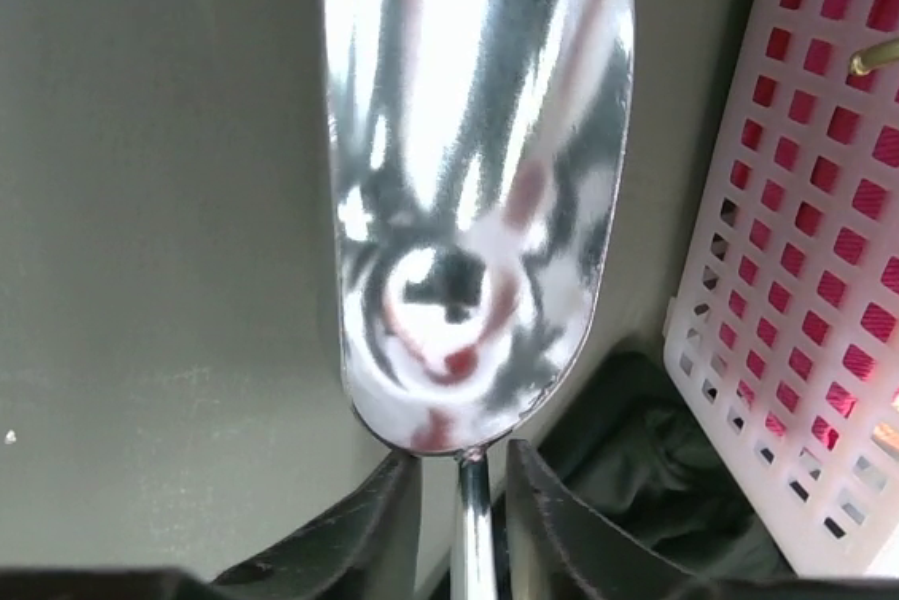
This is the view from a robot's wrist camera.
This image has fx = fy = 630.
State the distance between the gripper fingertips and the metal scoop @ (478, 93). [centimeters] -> Approx. 7.9 centimetres.
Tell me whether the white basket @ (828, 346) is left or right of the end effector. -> Right.
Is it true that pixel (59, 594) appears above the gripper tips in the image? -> No.
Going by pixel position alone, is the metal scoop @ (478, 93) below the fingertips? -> No.
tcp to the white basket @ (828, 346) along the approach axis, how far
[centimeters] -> Approx. 1.3 centimetres.
